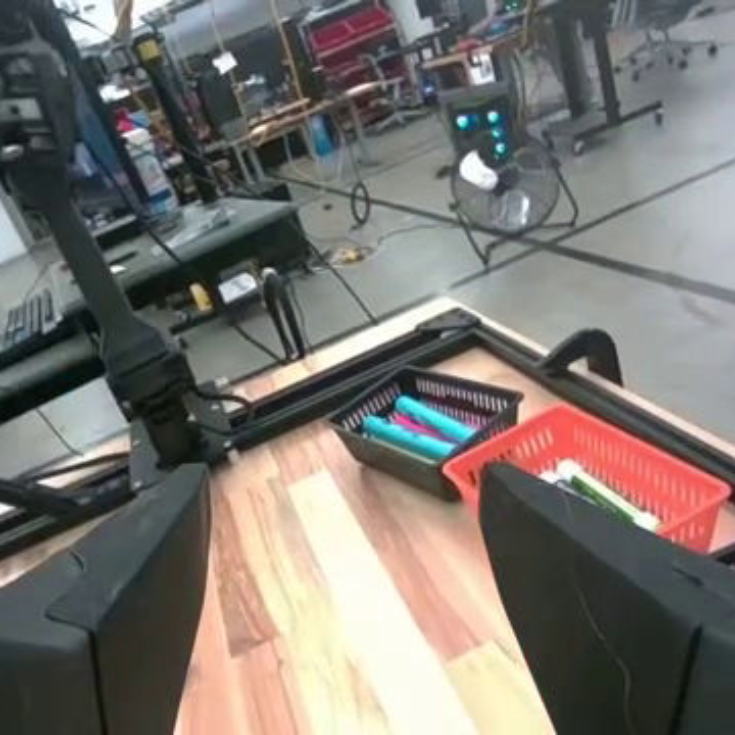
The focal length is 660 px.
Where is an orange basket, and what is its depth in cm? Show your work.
Position in the image: (662, 486)
Edges: (472, 447), (727, 498)
Apparent span = sqrt((727 - 472)^2 + (498 - 447)^2) = 260 px
Physical span: about 16.8 cm
Depth = focal length * physical span / apparent span = 660 * 16.8 / 260 = 42.6 cm
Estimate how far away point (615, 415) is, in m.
0.546
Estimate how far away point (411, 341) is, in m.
0.809
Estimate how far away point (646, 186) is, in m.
3.462
